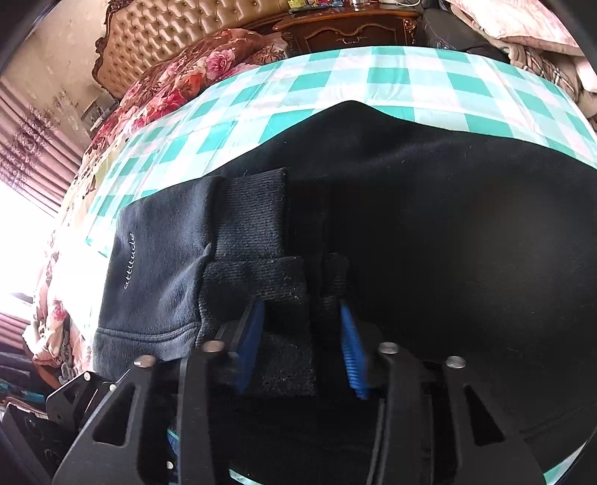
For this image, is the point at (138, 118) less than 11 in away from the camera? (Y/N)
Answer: N
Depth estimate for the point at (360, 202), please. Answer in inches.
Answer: 5.7
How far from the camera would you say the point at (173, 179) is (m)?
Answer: 0.292
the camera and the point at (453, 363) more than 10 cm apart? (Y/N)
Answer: N
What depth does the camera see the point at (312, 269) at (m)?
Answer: 0.134
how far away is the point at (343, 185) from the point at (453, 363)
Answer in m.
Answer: 0.127
